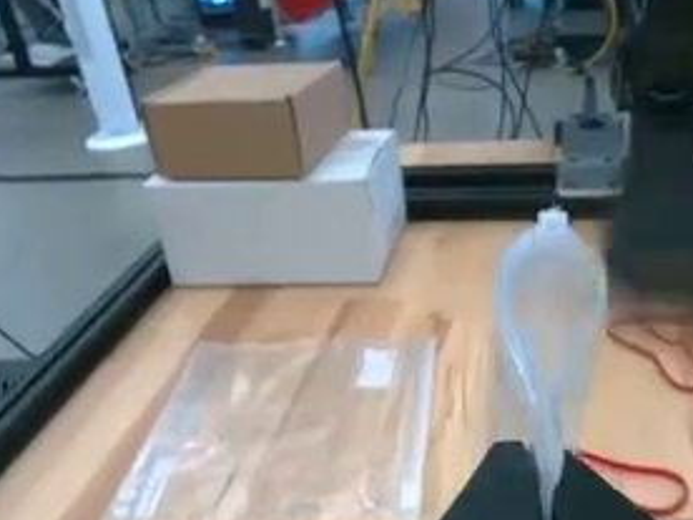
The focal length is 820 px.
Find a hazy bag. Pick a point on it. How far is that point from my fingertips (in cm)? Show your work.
Where the fingertips would meet: pixel (534, 489), depth ≈ 11.0 cm
Hazy bag: pixel (287, 443), depth ≈ 43.8 cm
Ahead = object depth - fingertip depth = 43.8 - 11.0 = 32.8 cm
Right of the fingertips ≈ -10.2 cm
Down from the fingertips ≈ 3.3 cm
Distance = √(ahead² + right² + down²) = √(32.8² + (-10.2)² + 3.3²) = 34.5 cm
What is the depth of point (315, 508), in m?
0.393
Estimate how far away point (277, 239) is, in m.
0.564
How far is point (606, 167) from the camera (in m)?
0.657
